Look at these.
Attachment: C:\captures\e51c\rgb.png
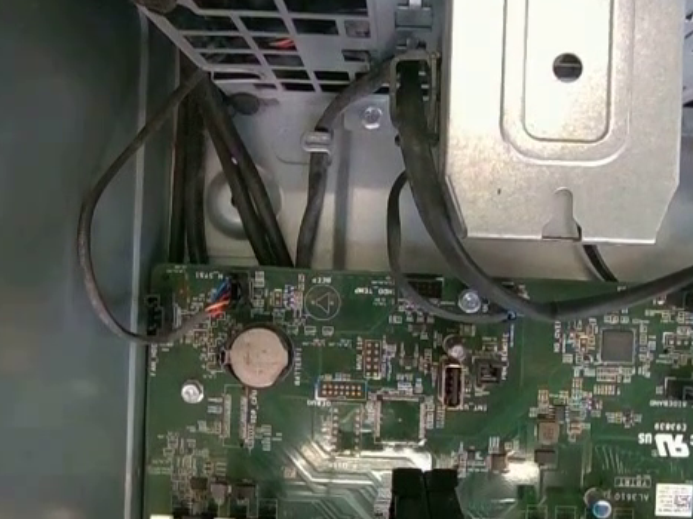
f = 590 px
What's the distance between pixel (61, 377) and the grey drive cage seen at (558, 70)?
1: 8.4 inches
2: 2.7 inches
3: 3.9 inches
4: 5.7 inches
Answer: 4
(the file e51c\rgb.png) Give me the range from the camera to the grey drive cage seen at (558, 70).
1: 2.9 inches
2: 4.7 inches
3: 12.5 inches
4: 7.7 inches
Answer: 2
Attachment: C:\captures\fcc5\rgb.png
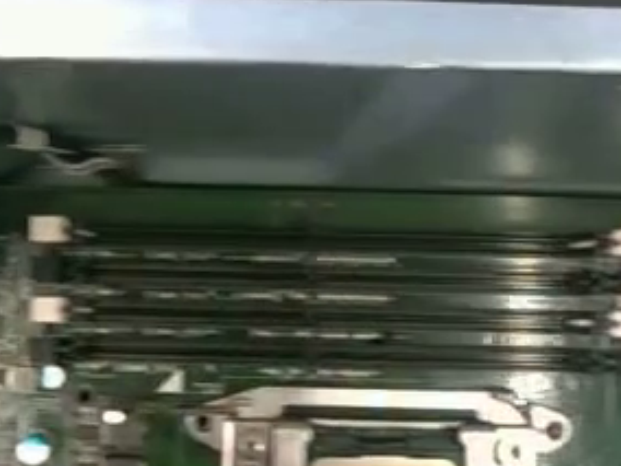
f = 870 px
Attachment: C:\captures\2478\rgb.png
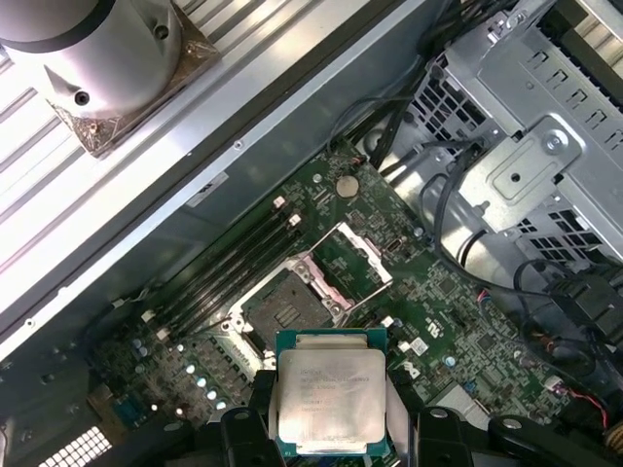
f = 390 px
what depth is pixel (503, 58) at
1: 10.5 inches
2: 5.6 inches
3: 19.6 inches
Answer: 1
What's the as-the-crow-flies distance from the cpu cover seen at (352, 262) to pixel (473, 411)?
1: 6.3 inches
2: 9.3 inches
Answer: 1
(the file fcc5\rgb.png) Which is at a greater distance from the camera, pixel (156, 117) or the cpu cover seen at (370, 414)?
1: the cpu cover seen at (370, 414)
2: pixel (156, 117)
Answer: 1
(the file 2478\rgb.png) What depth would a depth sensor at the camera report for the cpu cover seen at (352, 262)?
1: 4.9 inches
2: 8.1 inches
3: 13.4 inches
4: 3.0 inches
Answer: 3
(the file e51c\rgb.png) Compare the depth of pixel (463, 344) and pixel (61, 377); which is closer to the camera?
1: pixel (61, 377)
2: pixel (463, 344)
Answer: 1
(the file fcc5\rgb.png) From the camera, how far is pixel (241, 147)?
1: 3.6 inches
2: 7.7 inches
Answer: 2
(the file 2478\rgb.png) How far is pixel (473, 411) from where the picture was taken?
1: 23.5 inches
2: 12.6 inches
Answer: 2
